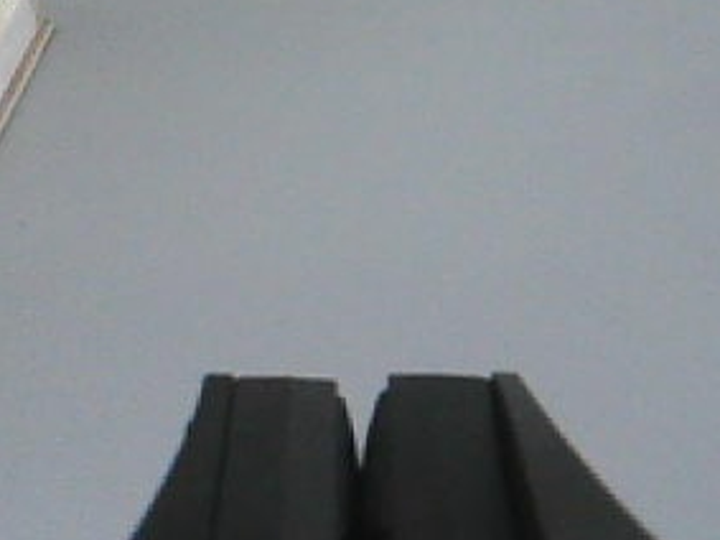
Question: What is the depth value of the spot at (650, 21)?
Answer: About 185 cm from the camera.

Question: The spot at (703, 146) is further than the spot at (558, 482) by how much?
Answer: The spot at (703, 146) is 151 cm farther back.

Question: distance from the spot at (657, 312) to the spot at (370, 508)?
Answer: Straight line: 133 cm.

